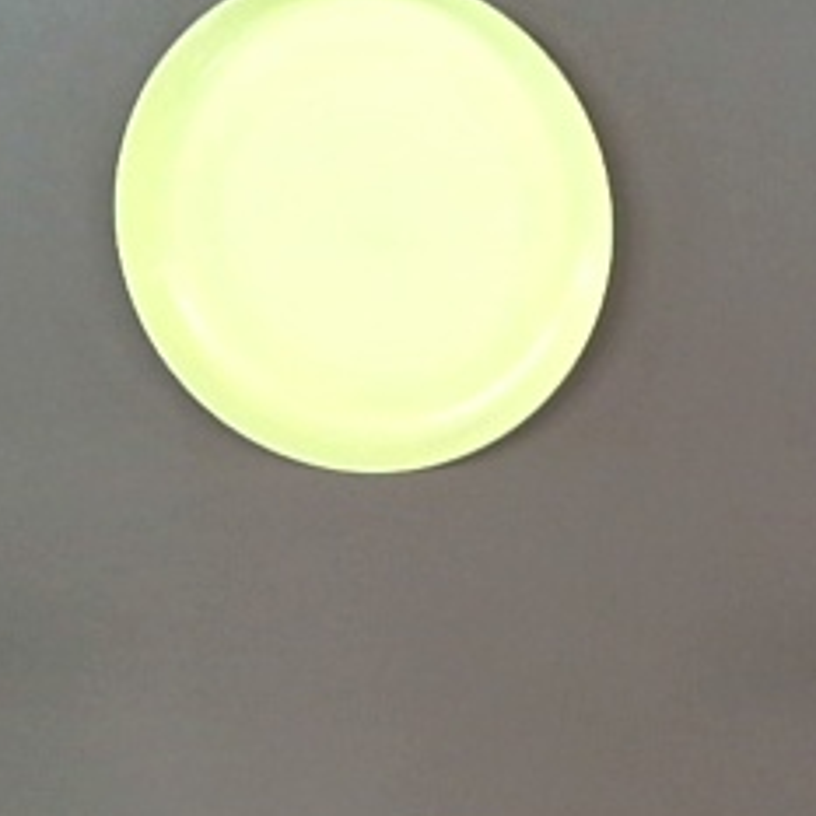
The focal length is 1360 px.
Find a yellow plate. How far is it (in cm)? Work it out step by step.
Position in the image: (362, 176)
Edges: (117, 218), (611, 218)
Apparent size = 611 − 117 = 494 px
Real size ≈ 18.4 cm
Depth = focal length × real size ÷ apparent size = 1360 × 18.4 ÷ 494 = 50.7 cm
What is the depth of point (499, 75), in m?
0.495
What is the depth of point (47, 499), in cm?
55.8
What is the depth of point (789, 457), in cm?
55.3
